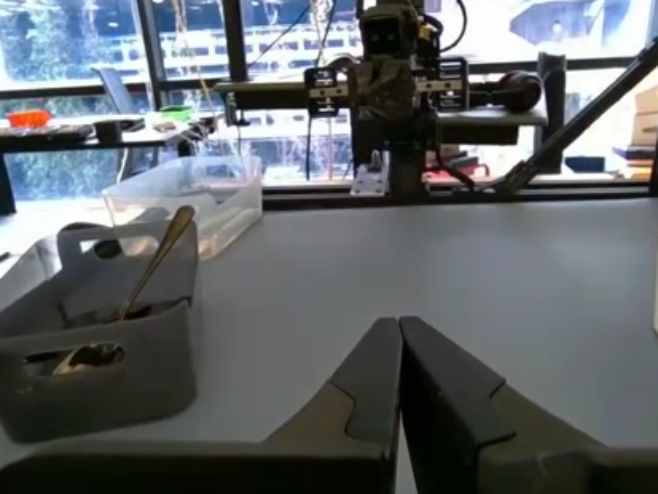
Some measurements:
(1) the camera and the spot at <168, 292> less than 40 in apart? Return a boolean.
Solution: true
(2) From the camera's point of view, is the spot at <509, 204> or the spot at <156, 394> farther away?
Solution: the spot at <509, 204>
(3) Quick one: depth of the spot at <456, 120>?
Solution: about 42.6 in
